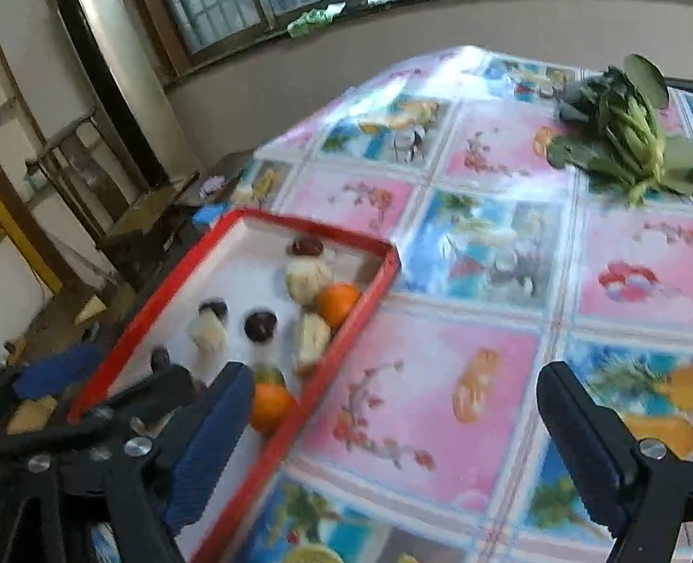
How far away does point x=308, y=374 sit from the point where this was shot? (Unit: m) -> 0.25 m.
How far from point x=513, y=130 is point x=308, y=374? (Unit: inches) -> 12 in.
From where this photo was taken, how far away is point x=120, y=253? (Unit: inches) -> 55 in.
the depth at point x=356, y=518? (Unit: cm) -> 19 cm.
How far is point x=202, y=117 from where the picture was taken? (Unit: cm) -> 170 cm.
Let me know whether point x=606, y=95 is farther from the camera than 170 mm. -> Yes.
